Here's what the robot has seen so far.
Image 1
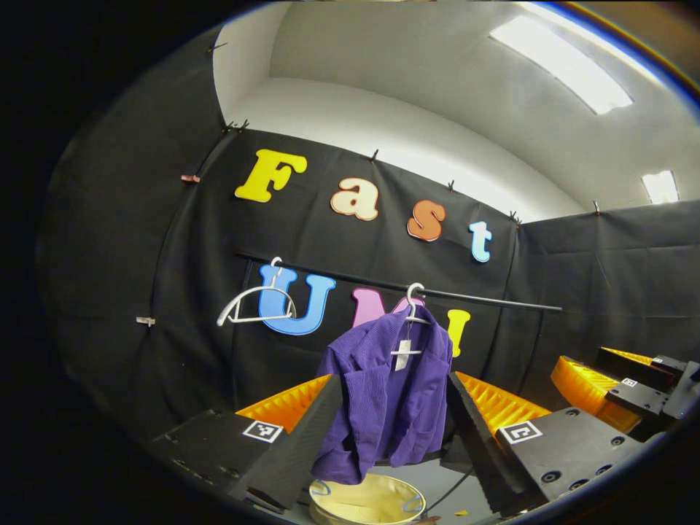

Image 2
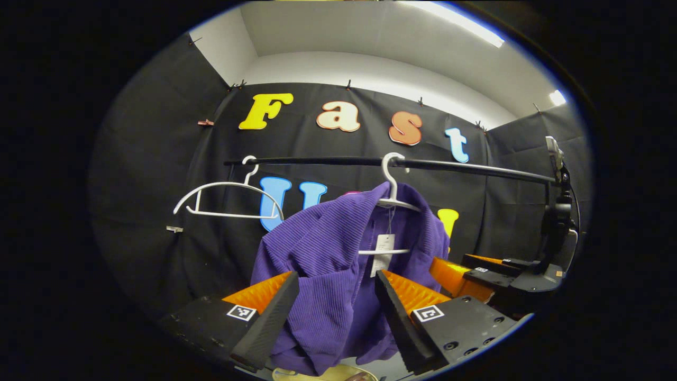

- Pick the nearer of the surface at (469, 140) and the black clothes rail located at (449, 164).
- The black clothes rail located at (449, 164)
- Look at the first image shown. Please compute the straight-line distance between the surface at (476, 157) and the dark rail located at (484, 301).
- 170.9 cm
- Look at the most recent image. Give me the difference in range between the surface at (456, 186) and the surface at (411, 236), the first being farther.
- 50.1 cm
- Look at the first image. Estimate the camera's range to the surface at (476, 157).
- 156.9 cm
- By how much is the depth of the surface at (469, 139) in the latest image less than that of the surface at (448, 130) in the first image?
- 78.1 cm
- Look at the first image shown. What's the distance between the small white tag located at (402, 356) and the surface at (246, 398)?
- 87.5 cm
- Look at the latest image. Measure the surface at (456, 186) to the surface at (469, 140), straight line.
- 43.3 cm
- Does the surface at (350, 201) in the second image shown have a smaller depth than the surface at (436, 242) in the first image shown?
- Yes
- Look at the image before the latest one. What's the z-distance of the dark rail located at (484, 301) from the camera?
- 49.1 cm
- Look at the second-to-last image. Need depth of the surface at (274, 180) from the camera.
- 105.0 cm
